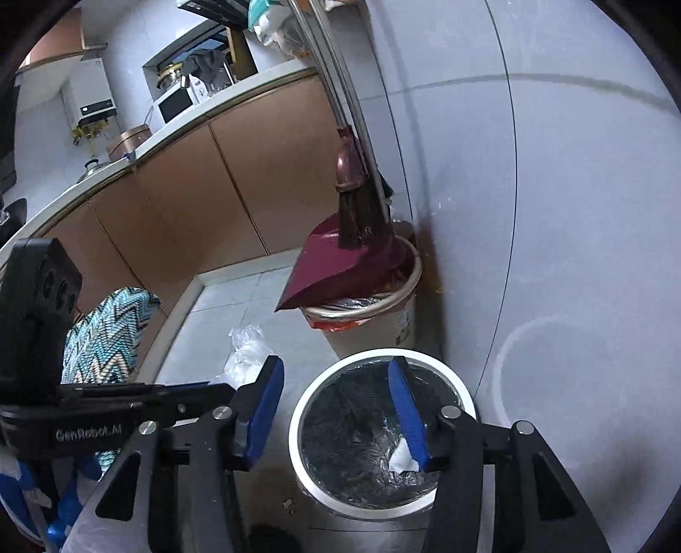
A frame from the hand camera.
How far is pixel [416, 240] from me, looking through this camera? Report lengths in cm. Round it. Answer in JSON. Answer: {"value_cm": 69}
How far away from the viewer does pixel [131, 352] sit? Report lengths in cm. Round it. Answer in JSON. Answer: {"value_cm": 27}
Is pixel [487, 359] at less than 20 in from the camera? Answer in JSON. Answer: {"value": true}
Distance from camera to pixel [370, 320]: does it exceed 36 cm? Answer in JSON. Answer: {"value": true}
